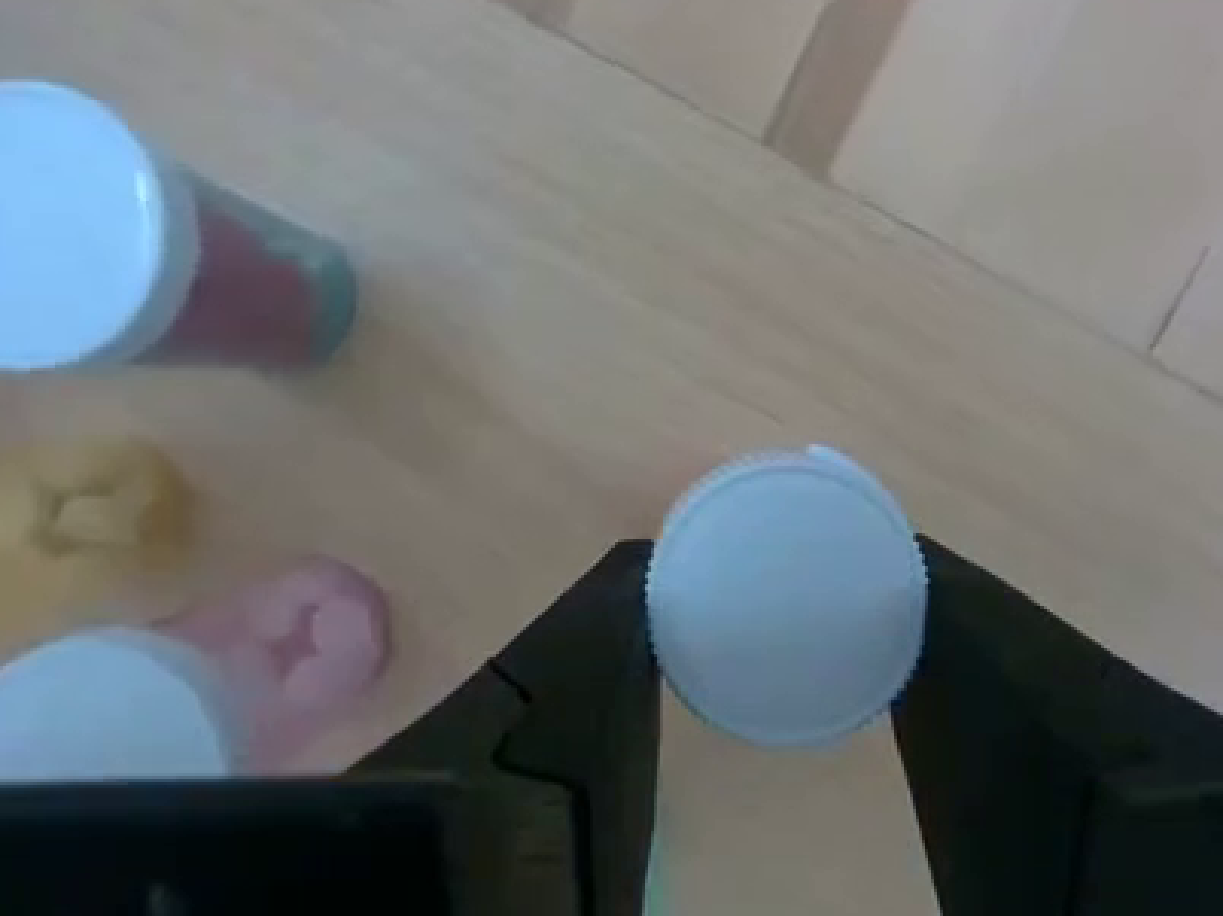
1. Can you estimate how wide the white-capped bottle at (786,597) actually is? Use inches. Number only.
1
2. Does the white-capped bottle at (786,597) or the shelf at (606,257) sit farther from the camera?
shelf
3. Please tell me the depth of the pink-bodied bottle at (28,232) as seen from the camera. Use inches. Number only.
3
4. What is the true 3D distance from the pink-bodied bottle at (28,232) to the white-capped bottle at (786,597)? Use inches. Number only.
3
